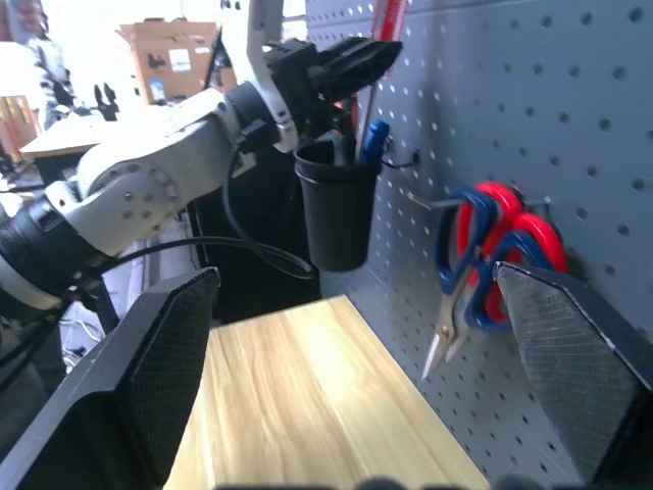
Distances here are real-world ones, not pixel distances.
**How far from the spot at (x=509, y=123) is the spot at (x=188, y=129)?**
Measured in 3D, the distance from the spot at (x=188, y=129) to the spot at (x=509, y=123) is 20.2 cm.

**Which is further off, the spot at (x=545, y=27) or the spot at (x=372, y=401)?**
Measured from the camera, the farther of the spot at (x=545, y=27) and the spot at (x=372, y=401) is the spot at (x=372, y=401).

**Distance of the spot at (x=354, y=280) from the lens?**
From the lens, the spot at (x=354, y=280) is about 60.4 cm away.

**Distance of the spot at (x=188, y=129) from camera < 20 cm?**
no

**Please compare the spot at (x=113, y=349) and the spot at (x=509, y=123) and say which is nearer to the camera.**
Of the spot at (x=113, y=349) and the spot at (x=509, y=123), the lower depth value goes to the spot at (x=113, y=349).

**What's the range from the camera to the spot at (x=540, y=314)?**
From the viewpoint of this photo, the spot at (x=540, y=314) is 8.6 cm away.

